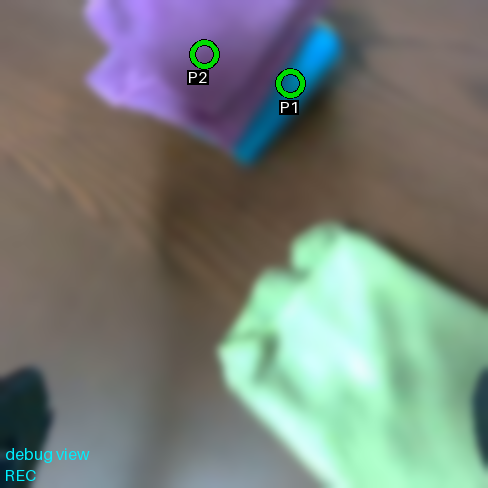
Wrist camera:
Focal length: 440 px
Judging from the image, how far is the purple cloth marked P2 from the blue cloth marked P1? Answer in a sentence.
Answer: My estimate is 0.067 m.
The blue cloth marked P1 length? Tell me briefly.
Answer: Roughly 0.118 m.
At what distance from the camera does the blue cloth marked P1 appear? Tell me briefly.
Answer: Depth: 0.325 m.
